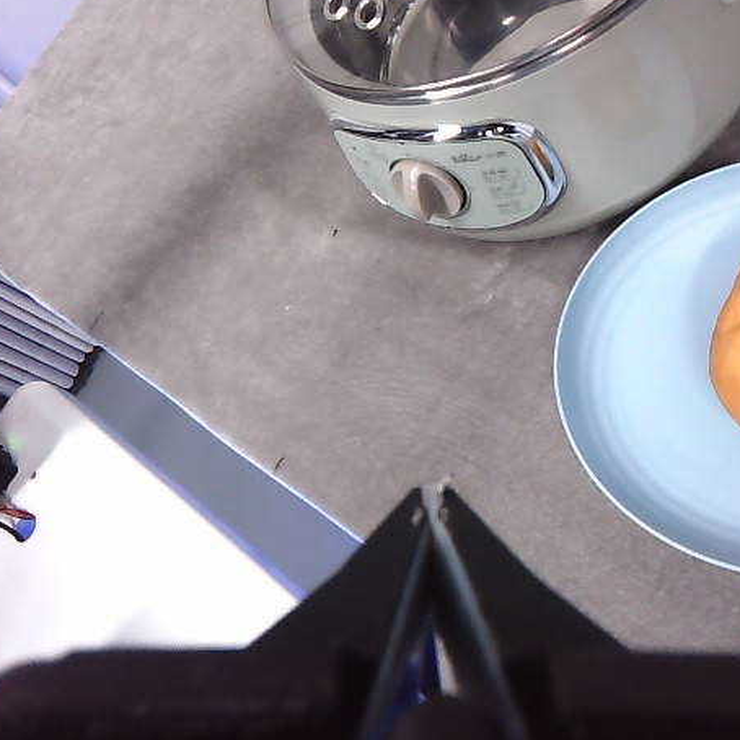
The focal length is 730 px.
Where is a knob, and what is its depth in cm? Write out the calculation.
Location: (431, 194)
Opposite edges: (399, 162), (453, 216)
Span in pixels = sqrt((453 - 399)^2 + (216 - 162)^2) = 76 px
Physical span: about 3.8 cm
Depth = focal length * physical span / span in pixels = 730 * 3.8 / 76 = 36.5 cm
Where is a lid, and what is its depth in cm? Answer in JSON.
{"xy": [413, 39], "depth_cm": 46.7}
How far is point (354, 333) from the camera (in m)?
0.456
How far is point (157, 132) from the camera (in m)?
0.622
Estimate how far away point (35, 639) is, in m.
0.475
